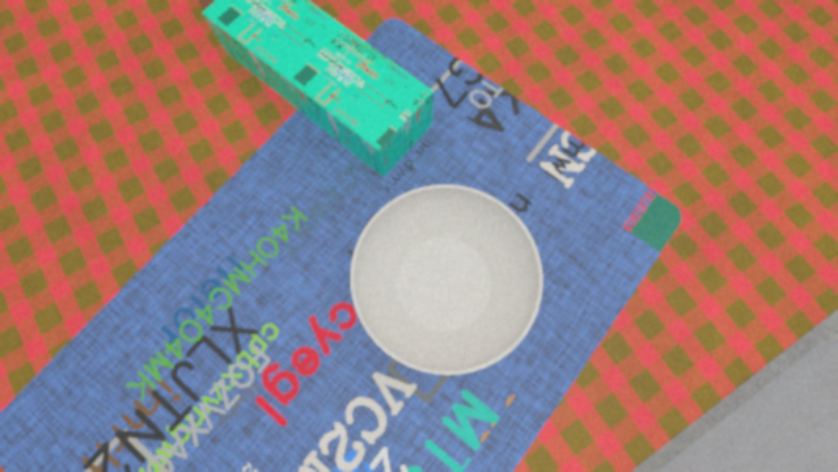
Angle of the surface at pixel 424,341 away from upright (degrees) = 47
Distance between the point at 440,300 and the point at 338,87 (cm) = 15.0
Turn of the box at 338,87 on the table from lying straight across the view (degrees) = 40
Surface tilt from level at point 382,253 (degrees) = 47
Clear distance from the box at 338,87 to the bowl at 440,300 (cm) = 3.2
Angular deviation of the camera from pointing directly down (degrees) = 16
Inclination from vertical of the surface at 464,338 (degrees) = 48
